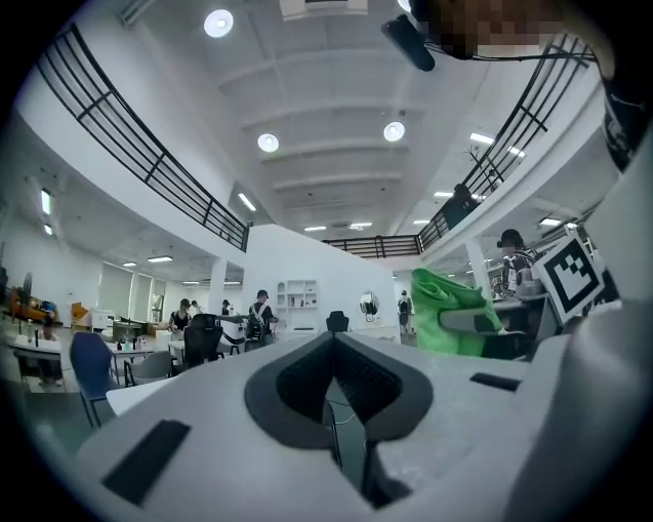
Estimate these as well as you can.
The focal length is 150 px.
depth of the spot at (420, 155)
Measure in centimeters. ~402.1 cm.
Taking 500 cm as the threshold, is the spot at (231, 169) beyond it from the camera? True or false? False.
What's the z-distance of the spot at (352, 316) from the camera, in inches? ~128.8 in.
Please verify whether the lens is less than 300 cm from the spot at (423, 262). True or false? False.
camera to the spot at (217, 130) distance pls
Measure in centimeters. ~251.3 cm.
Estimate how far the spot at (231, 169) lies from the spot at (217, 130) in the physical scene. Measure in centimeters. ~107.2 cm.
